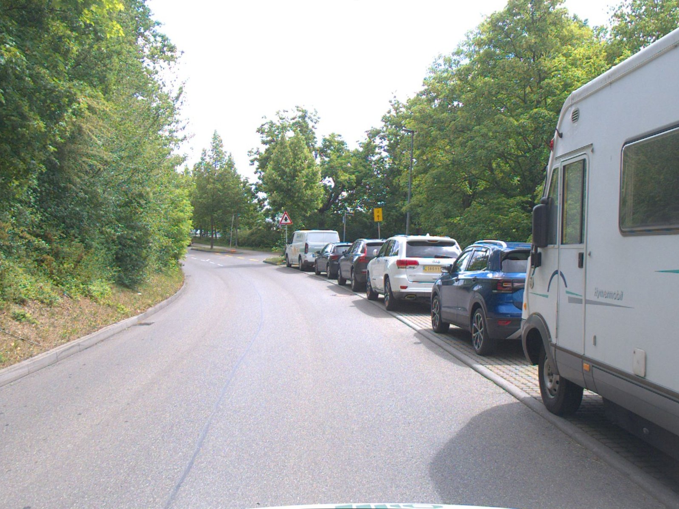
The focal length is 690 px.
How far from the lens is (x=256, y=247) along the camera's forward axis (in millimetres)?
61231

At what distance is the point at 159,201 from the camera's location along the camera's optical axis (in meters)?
19.6

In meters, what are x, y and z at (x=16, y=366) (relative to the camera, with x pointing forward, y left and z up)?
(8.42, 3.93, -1.30)

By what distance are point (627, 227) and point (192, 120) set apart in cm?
1493

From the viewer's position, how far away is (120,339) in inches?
477

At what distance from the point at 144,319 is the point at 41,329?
464 centimetres

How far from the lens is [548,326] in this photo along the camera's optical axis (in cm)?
619

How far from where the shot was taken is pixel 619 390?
4680mm

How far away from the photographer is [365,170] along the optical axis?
193ft

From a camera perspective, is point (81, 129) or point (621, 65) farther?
point (81, 129)

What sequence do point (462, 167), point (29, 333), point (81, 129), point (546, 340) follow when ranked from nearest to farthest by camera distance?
point (546, 340)
point (29, 333)
point (81, 129)
point (462, 167)

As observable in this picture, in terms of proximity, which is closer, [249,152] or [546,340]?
[546,340]

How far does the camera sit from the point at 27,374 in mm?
8463

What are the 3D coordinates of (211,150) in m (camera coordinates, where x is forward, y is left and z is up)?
(59.35, 11.02, 8.55)

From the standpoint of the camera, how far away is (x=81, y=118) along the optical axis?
1173 centimetres

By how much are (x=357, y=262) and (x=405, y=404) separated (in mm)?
15264

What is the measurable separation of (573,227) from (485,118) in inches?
866

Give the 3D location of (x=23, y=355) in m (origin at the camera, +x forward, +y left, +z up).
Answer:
(8.94, 4.08, -1.24)

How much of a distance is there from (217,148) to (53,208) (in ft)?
151

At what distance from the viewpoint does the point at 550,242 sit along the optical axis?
19.9 feet

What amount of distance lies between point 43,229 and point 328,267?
1589 centimetres

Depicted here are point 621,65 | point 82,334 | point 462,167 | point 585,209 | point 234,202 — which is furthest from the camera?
point 234,202

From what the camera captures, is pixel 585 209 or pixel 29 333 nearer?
pixel 585 209
